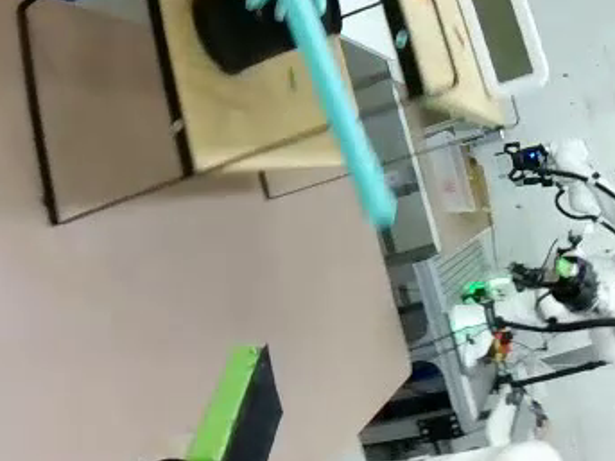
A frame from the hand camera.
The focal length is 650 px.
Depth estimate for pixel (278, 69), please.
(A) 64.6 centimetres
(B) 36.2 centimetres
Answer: A
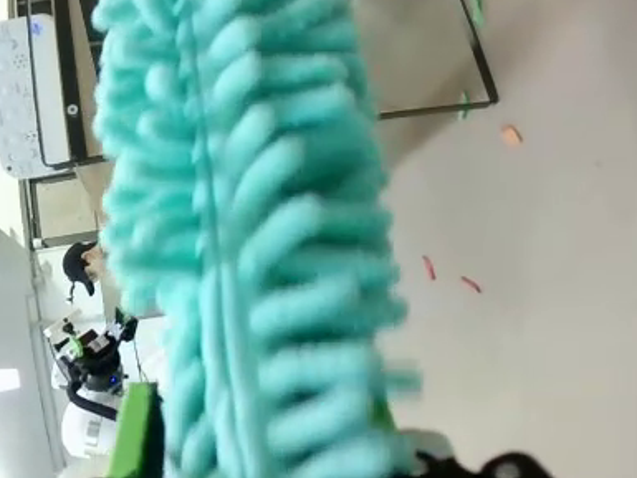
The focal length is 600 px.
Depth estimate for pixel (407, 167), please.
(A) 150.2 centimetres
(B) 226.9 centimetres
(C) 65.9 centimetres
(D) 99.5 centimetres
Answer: C
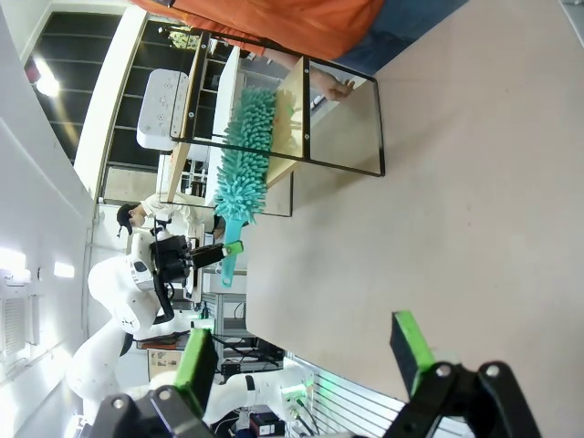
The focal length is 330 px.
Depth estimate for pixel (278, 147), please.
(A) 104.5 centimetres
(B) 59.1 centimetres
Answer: B
